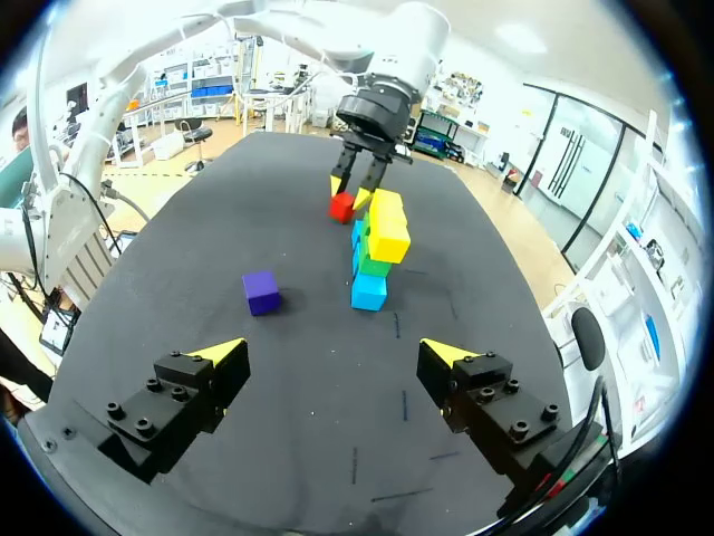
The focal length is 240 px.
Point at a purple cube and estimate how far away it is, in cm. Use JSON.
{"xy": [262, 290], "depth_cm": 20.9}
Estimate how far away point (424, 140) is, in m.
3.492
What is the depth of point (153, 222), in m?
0.283
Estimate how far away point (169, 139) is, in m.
2.012
